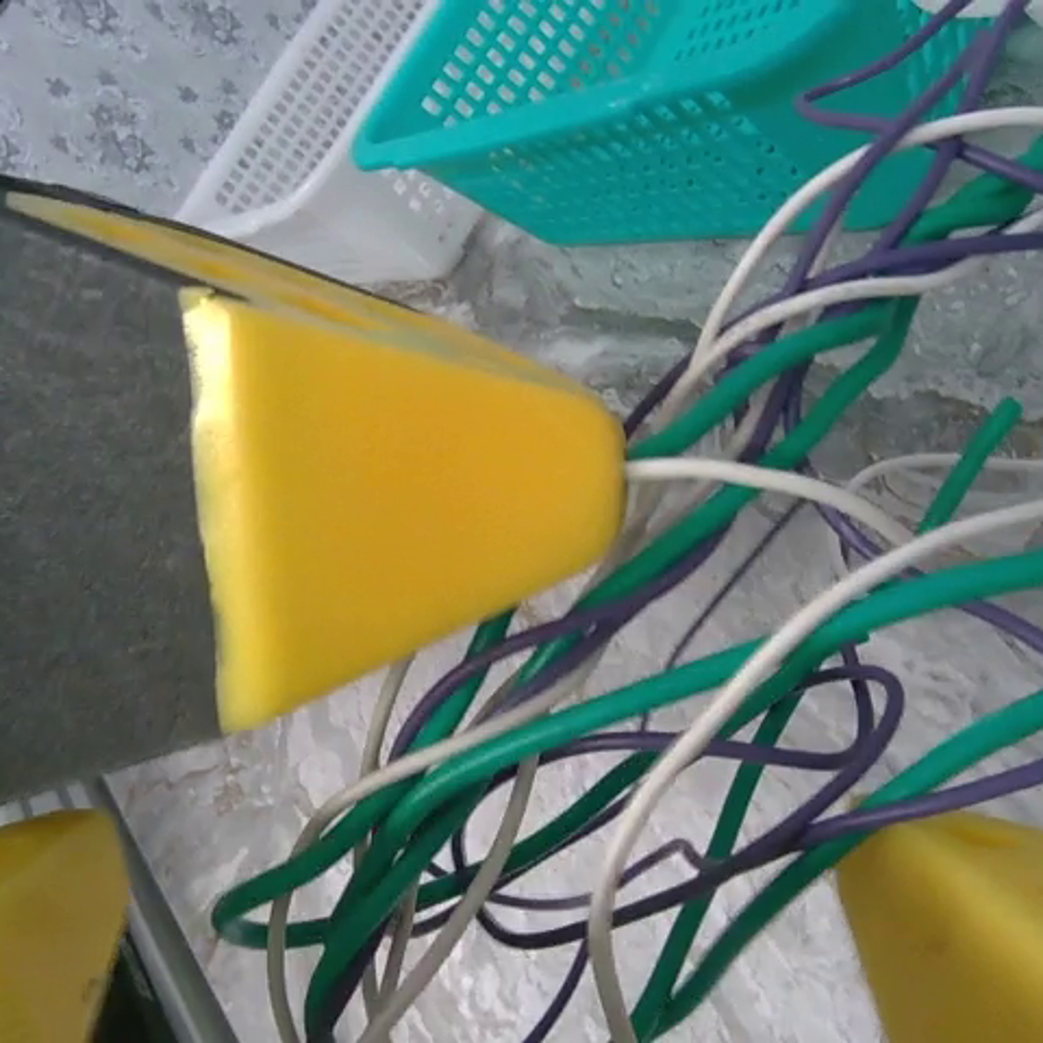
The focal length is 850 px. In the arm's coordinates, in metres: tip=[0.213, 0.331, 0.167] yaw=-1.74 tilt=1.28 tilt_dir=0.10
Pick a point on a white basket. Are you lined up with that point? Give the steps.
White basket: at (309, 185)
Going straight down, the gripper lands at: (479, 843)
Offset right in the picture ≈ -0.122 m
Offset up in the picture ≈ 0.361 m
Picture right, in the arm's axes = (cos(yaw), sin(yaw)) = (cos(-1.74), sin(-1.74)) = (-0.168, -0.986)
Picture up, in the arm's axes = (-sin(yaw), cos(yaw)) = (0.986, -0.168)
Move = offset right · picture right + offset up · picture up = -0.122 · (-0.168, -0.986) + 0.361 · (0.986, -0.168) = (0.376, 0.060) m
Goal = tip + move = (0.213, 0.331) + (0.376, 0.060) = (0.589, 0.391) m
Distance to move = √(0.376² + 0.060²) = 0.381 m
Lined up (within 0.02 m)? 0.381 ≥ 0.02, so no
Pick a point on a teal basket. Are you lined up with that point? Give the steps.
Teal basket: at (600, 120)
Going straight down, the gripper lands at: (479, 843)
Offset right in the picture ≈ 0.021 m
Offset up in the picture ≈ 0.225 m
Picture right, in the arm's axes = (cos(yaw), sin(yaw)) = (cos(-1.74), sin(-1.74)) = (-0.168, -0.986)
Picture up, in the arm's axes = (-sin(yaw), cos(yaw)) = (0.986, -0.168)
Move = offset right · picture right + offset up · picture up = 0.021 · (-0.168, -0.986) + 0.225 · (0.986, -0.168) = (0.218, -0.059) m
Goal = tip + move = (0.213, 0.331) + (0.218, -0.059) = (0.431, 0.272) m
Distance to move = √(0.218² + (-0.059)²) = 0.226 m
Lined up (within 0.02 m)? 0.226 ≥ 0.02, so no
